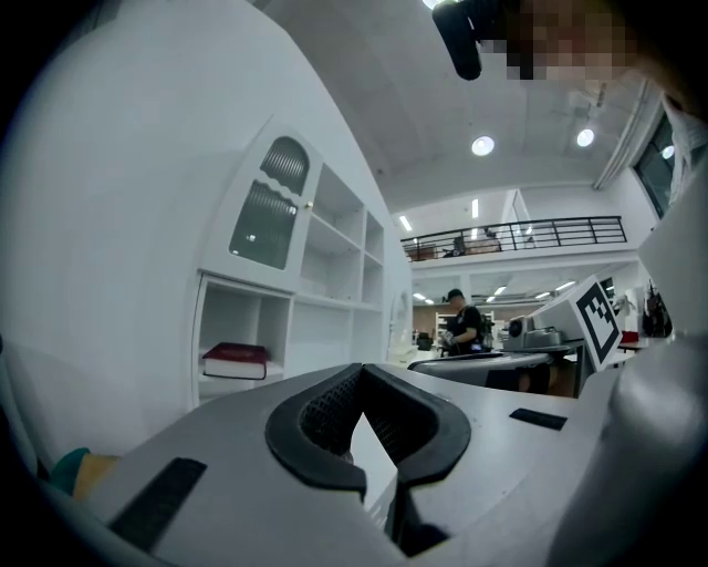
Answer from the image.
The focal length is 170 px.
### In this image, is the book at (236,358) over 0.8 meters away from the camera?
No

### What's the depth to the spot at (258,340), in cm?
60

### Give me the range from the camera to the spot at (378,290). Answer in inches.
45

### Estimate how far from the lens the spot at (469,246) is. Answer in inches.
155

